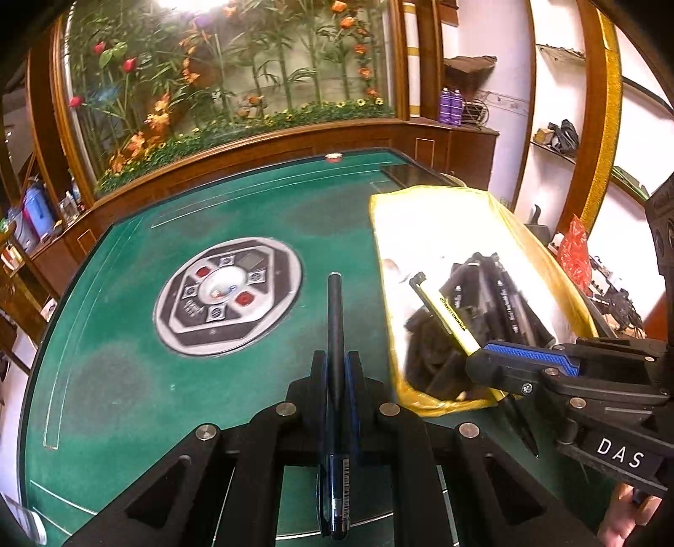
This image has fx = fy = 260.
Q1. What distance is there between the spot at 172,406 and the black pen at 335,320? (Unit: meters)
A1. 0.177

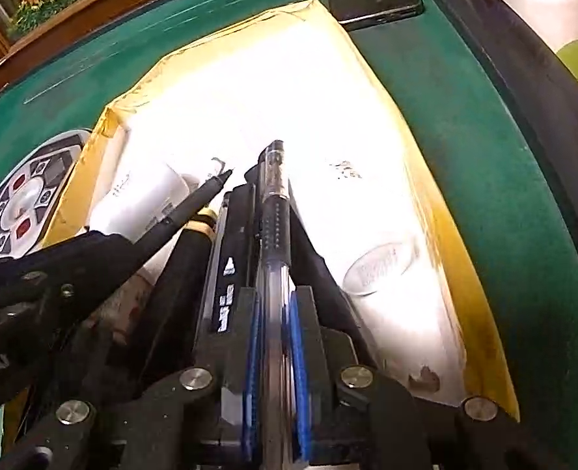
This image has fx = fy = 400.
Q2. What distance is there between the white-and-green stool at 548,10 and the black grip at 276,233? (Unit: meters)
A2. 0.984

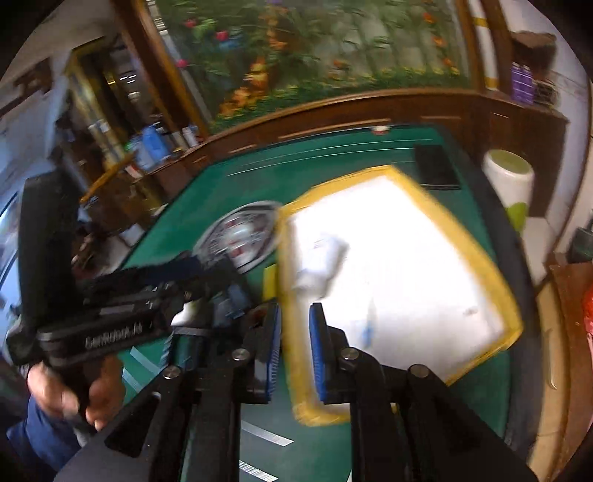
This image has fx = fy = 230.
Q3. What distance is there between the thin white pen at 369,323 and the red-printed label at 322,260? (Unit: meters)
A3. 0.086

